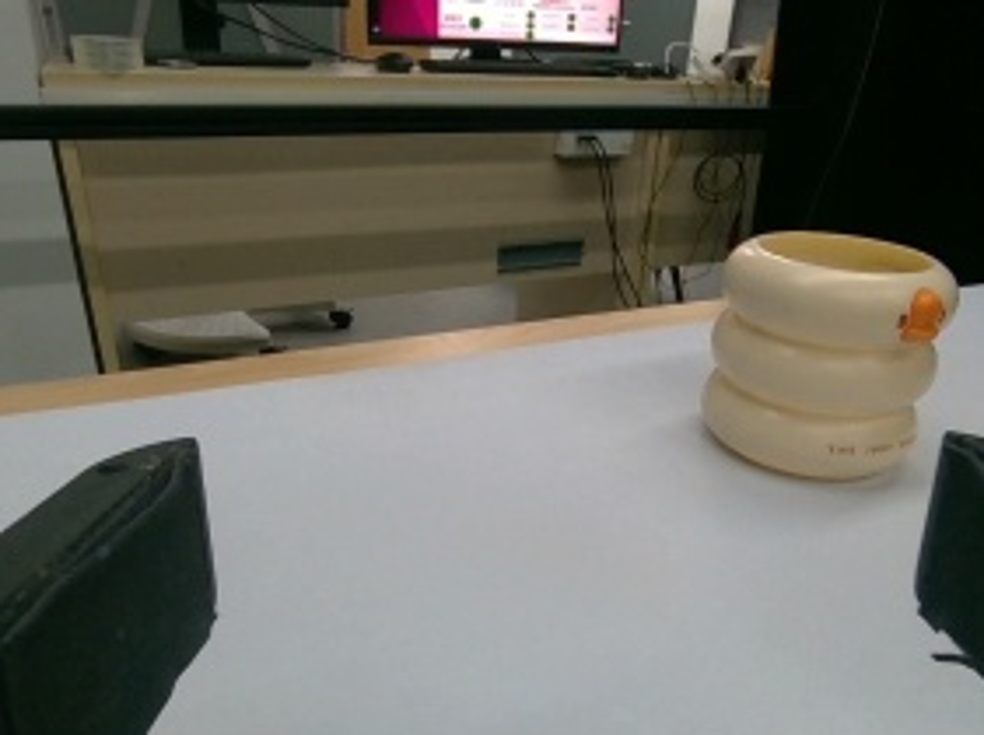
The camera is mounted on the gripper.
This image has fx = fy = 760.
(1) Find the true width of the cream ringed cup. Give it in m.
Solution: Around 0.100 m across.
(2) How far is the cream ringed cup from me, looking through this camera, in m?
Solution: About 0.330 m.
